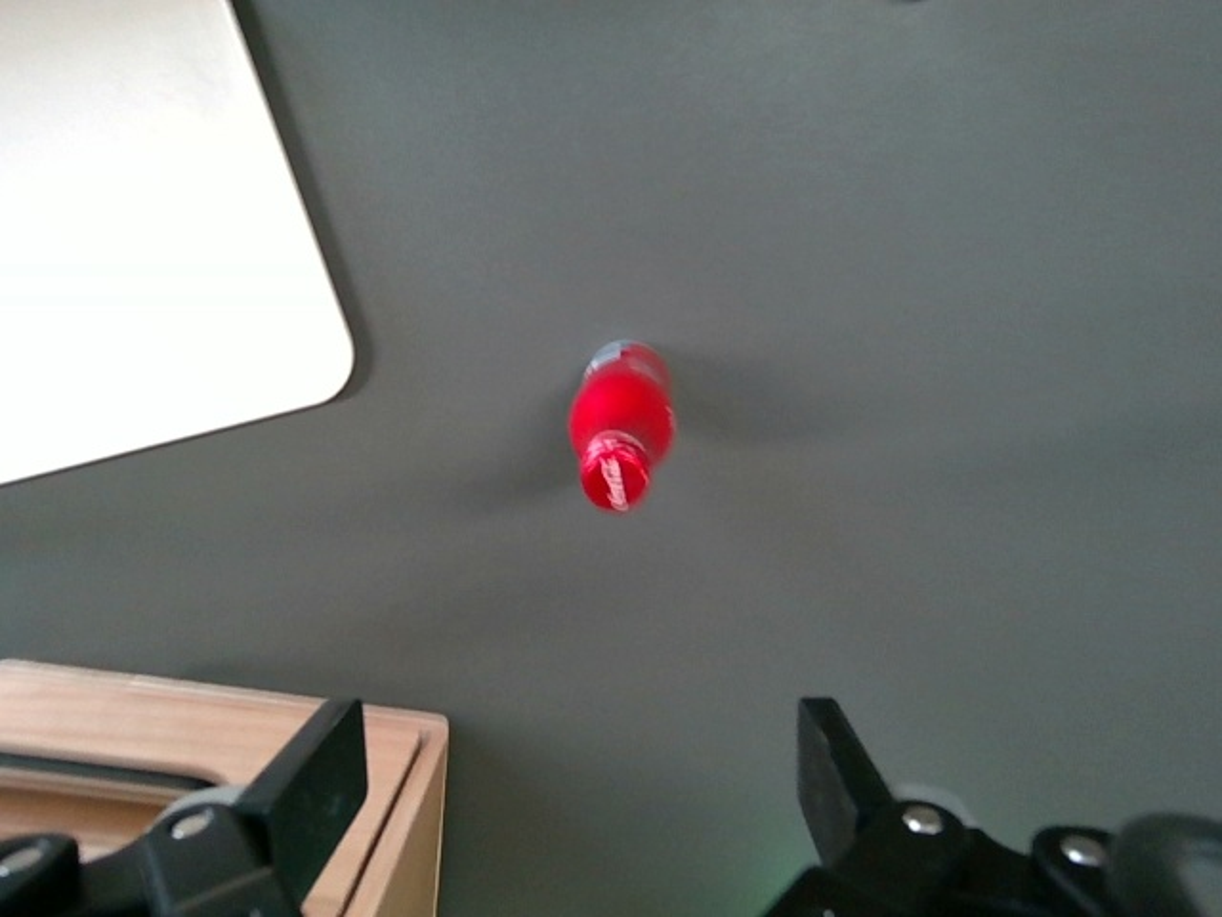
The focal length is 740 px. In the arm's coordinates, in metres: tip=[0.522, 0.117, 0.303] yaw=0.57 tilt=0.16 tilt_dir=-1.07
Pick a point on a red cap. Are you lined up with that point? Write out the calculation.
Red cap: pixel (613, 459)
Spot straight below the gripper: (598, 498)
Offset right in the picture ≈ 0.005 m
Offset up in the picture ≈ 0.016 m
Picture right, in the arm's axes = (cos(yaw), sin(yaw)) = (cos(0.57), sin(0.57)) = (0.842, 0.540)
Picture up, in the arm's axes = (-sin(yaw), cos(yaw)) = (-0.540, 0.842)
Move = offset right * picture right + offset up * picture up = 0.005 * (0.842, 0.540) + 0.016 * (-0.540, 0.842) = (-0.004, 0.016) m
Target = tip + move = (0.522, 0.117) + (-0.004, 0.016) = (0.518, 0.133) m
Length of the move = sqrt((-0.004)^2 + 0.016^2) = 0.016 m
Lined up (within 0.02 m)? 0.016 < 0.02, so yes
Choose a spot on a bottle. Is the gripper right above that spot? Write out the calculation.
Bottle: pixel (621, 419)
Spot straight below the gripper: (598, 498)
Offset right in the picture ≈ 0.008 m
Offset up in the picture ≈ 0.022 m
Picture right, in the arm's axes = (cos(yaw), sin(yaw)) = (cos(0.57), sin(0.57)) = (0.842, 0.540)
Picture up, in the arm's axes = (-sin(yaw), cos(yaw)) = (-0.540, 0.842)
Move = offset right * picture right + offset up * picture up = 0.008 * (0.842, 0.540) + 0.022 * (-0.540, 0.842) = (-0.005, 0.023) m
Target = tip + move = (0.522, 0.117) + (-0.005, 0.023) = (0.517, 0.140) m
Length of the move = sqrt((-0.005)^2 + 0.023^2) = 0.024 m
Lined up (within 0.02 m)? 0.024 >= 0.02, so no
